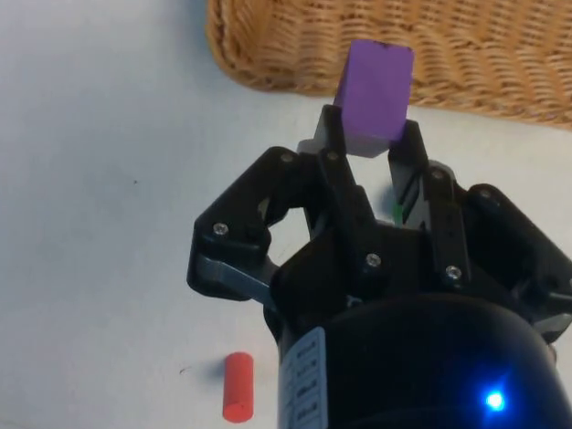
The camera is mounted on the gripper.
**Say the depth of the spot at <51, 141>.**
Seen from the camera, the spot at <51, 141> lies at a depth of 39.5 cm.

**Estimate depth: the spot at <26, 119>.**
By my estimate, the spot at <26, 119> is 38.4 cm from the camera.

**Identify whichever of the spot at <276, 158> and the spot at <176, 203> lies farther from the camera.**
Checking the spot at <276, 158> against the spot at <176, 203>, the farther from the camera turns out to be the spot at <176, 203>.

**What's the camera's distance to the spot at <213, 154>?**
The scene depth at the spot at <213, 154> is 41.0 cm.

